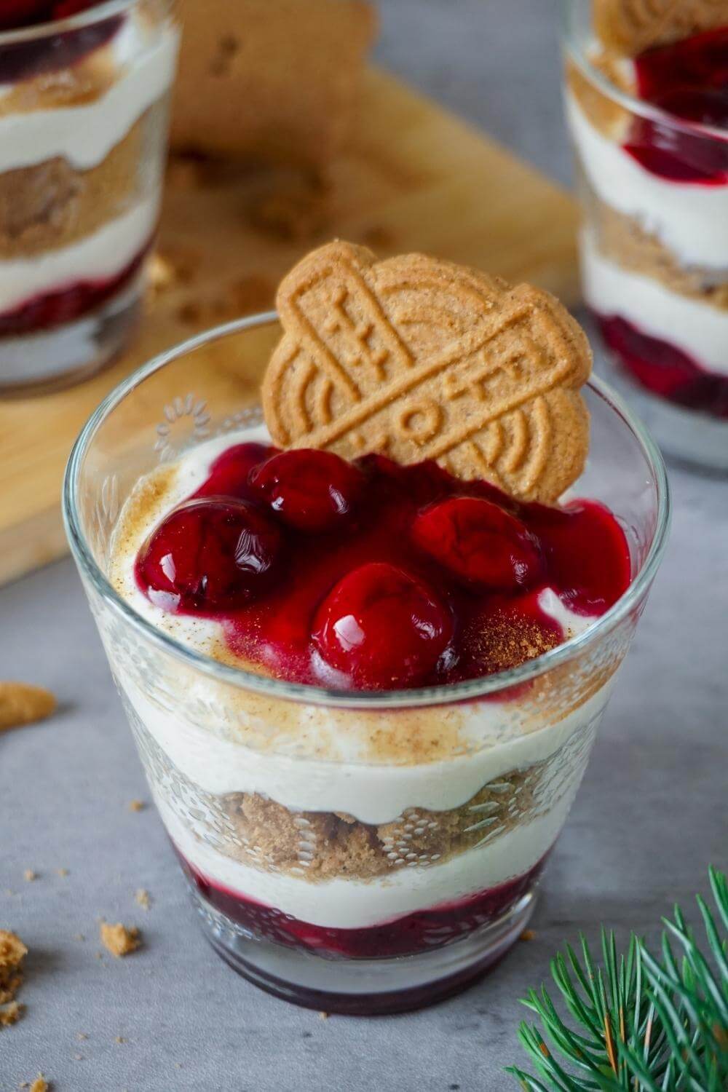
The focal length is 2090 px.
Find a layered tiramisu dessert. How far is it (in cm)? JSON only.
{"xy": [380, 620], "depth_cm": 28.1}
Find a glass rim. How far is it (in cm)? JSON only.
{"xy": [325, 691], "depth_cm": 26.7}
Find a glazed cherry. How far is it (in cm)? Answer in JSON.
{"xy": [209, 556], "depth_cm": 29.3}
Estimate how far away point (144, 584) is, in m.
0.301
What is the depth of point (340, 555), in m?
0.302
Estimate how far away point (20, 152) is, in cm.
38.4
